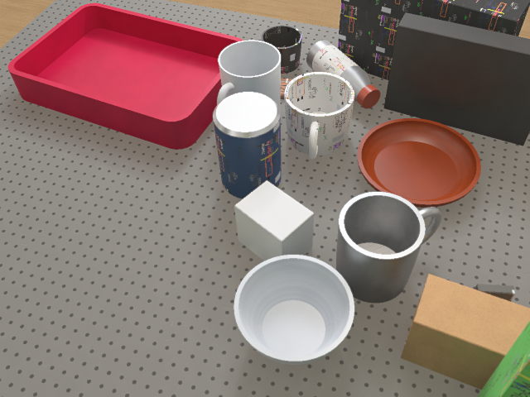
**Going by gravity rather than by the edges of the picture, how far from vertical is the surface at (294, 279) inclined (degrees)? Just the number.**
25

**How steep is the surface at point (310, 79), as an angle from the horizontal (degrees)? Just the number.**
89

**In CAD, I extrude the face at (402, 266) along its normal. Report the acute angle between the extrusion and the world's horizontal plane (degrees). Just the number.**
1

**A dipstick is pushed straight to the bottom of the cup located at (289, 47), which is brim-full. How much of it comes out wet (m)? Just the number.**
0.042

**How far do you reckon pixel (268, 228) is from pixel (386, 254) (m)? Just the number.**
0.138

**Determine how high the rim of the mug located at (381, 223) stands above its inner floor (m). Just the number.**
0.078

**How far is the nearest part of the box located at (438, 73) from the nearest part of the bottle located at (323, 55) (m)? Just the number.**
0.007

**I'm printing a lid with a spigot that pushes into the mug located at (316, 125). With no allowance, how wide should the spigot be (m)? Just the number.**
0.078

